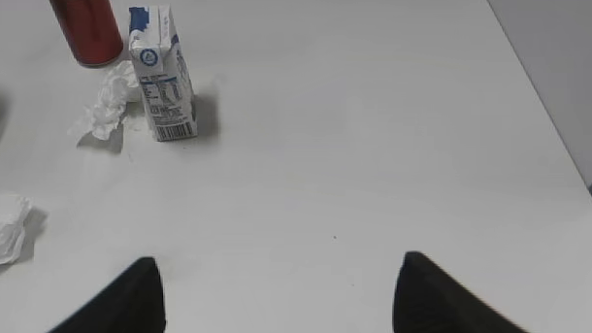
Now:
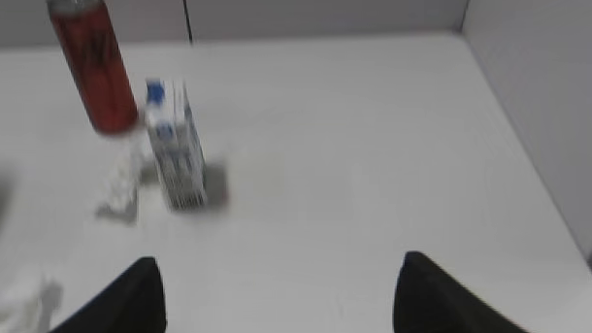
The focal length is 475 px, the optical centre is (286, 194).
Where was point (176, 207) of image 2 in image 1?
[163, 137]
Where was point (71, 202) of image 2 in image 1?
[53, 131]
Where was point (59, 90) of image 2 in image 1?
[39, 18]
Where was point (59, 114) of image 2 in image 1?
[39, 42]
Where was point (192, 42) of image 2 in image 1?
out of view
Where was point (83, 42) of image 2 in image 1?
out of view
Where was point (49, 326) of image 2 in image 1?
[33, 253]
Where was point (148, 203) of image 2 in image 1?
[134, 132]
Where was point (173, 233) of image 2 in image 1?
[160, 164]
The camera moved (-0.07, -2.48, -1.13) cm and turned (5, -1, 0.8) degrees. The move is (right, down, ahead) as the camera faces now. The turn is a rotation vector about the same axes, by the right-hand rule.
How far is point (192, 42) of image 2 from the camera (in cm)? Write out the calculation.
Match in image 1: out of view, so can't triangulate
Depth by eye ≈ 69.3 cm
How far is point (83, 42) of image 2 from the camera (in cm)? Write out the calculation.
Match in image 1: out of view, so can't triangulate
Depth by eye ≈ 47.4 cm
